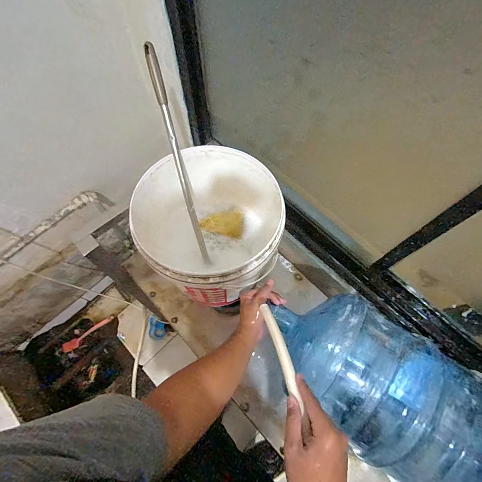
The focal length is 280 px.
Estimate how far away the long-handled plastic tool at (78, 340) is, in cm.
144.8
